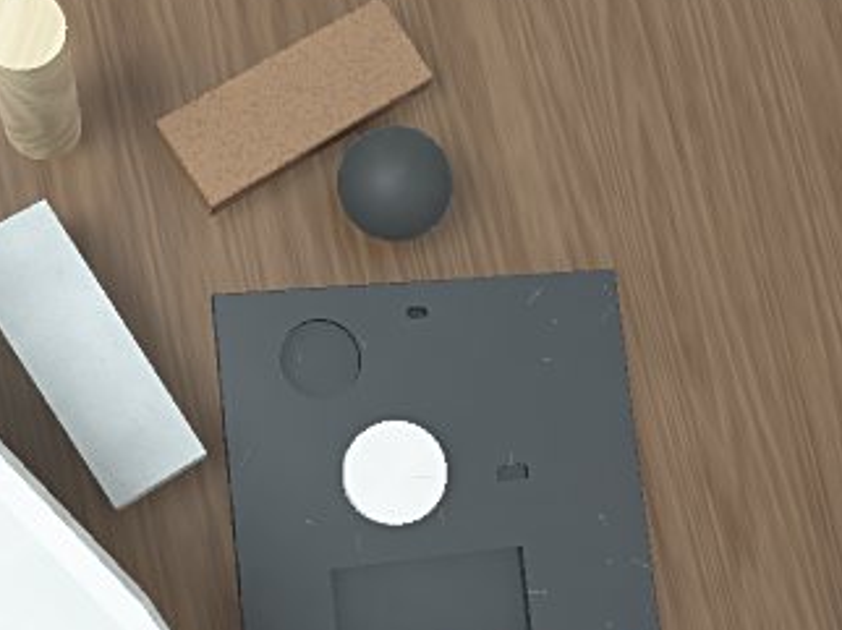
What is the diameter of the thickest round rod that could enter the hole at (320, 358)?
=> 0.03 meters
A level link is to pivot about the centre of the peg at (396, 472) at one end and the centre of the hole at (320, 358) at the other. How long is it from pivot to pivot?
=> 0.05 meters
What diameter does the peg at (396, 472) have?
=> 0.03 meters
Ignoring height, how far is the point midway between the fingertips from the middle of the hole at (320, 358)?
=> 0.11 meters
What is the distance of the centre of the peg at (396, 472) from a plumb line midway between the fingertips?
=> 0.08 meters
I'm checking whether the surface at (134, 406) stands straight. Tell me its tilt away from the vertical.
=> 90°
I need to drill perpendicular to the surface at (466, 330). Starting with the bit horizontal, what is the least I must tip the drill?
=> 90°
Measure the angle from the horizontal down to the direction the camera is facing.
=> 75°
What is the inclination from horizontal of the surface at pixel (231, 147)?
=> 0°
